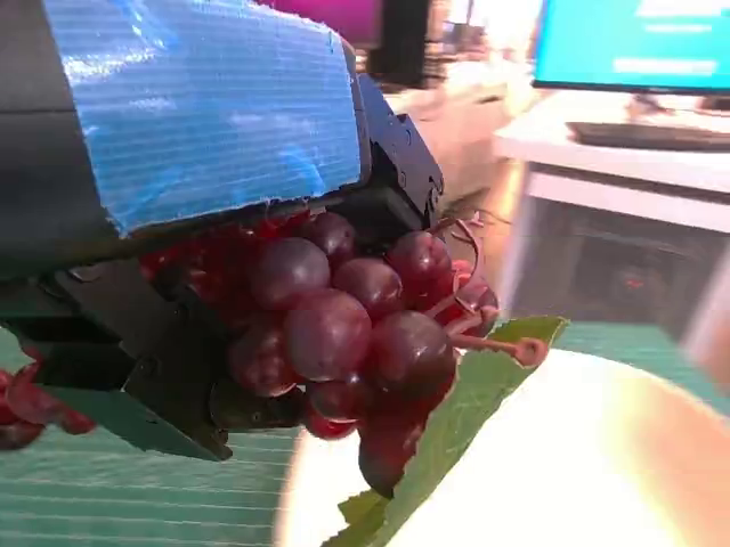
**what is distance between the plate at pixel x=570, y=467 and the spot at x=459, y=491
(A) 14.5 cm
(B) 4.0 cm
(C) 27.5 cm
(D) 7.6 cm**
D

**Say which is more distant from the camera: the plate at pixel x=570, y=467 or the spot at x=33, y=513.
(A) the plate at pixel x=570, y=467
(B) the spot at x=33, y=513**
A

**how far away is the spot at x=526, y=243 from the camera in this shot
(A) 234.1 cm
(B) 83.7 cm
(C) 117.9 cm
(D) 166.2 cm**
C

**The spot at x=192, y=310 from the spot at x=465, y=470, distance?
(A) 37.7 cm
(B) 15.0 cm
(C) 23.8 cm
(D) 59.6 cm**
C

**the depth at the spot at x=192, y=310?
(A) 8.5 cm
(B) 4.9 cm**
A

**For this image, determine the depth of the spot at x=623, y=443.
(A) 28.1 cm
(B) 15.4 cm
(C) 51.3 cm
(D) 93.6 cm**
A

